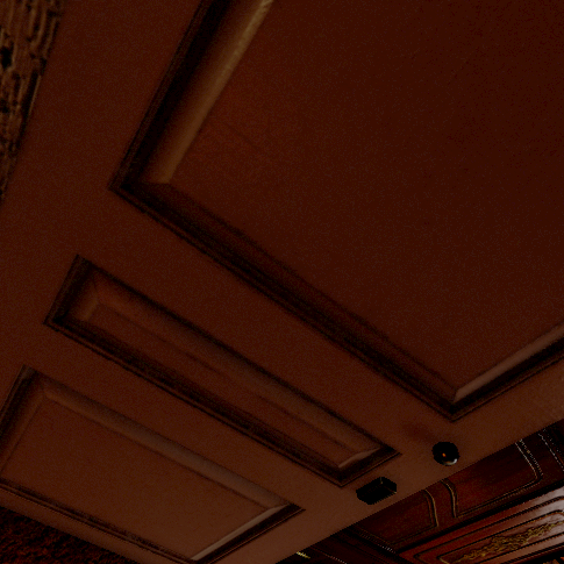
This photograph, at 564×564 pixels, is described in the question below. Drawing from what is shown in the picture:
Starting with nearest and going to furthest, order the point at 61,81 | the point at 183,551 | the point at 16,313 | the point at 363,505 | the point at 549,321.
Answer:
the point at 61,81 < the point at 549,321 < the point at 16,313 < the point at 363,505 < the point at 183,551

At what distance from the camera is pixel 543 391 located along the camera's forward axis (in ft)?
2.42

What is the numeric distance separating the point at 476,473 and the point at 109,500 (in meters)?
1.14

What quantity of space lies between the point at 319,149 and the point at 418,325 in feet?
1.20

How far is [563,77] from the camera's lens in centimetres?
47

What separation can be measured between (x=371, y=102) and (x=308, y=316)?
1.25ft

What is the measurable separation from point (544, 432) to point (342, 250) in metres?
0.87

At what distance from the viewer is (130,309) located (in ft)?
2.45

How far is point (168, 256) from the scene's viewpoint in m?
0.66

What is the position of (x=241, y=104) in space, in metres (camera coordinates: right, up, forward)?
(-0.06, 0.25, 0.53)

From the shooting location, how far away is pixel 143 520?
1176 millimetres

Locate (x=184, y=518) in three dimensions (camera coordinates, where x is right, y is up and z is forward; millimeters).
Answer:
(-303, -733, 1142)

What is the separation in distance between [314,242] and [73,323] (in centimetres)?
56

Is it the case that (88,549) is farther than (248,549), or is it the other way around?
(88,549)

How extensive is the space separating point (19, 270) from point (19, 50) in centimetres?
38

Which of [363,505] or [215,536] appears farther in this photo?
[215,536]

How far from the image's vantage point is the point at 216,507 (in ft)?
3.58

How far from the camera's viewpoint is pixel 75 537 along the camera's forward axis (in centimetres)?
131

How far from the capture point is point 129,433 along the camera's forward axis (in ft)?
3.13

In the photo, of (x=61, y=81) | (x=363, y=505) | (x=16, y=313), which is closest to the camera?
(x=61, y=81)

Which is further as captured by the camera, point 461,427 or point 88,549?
point 88,549

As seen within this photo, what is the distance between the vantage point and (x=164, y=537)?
1224mm

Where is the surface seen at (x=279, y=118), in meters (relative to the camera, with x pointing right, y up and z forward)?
(0.00, 0.23, 0.53)
